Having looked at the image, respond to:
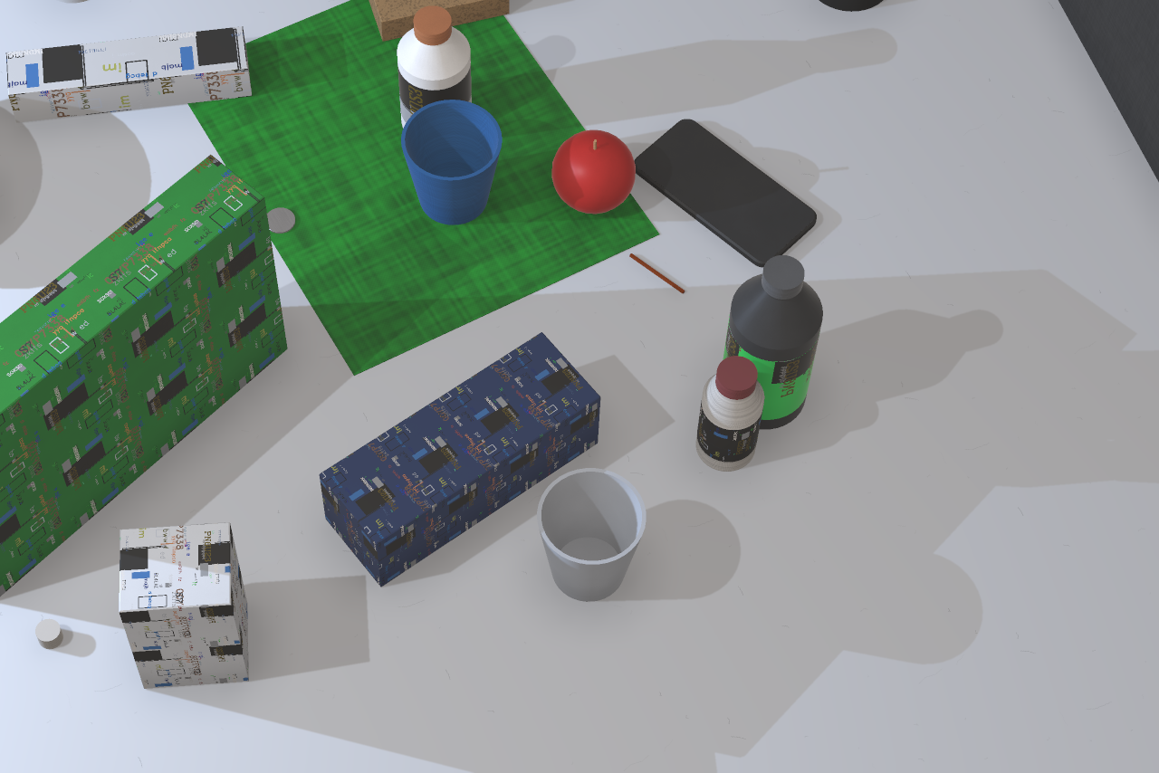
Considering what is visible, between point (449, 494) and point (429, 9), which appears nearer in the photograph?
point (449, 494)

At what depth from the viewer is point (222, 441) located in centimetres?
179.5

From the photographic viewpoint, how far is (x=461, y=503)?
67.66 inches

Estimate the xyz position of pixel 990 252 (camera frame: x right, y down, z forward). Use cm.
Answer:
(33.4, -10.9, 190.5)

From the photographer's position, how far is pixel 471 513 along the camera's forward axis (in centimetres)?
174.3

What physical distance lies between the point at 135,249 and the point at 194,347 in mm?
109

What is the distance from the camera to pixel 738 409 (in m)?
1.723

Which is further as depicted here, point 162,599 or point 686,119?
point 686,119

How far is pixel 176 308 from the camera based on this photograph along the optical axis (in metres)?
1.664

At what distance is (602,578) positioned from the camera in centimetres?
168.7

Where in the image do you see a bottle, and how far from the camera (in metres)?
[433, 62], 1.863 metres

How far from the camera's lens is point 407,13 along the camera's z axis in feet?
6.508

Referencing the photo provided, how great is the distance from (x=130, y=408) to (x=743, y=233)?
1.702 ft

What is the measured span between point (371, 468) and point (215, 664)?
0.590 ft

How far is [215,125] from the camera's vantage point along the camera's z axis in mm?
1950

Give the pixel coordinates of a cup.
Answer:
(452, 154)

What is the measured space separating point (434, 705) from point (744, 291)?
0.378m

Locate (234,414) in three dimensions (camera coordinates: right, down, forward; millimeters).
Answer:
(-266, 21, 1808)

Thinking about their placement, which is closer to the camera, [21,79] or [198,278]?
[198,278]
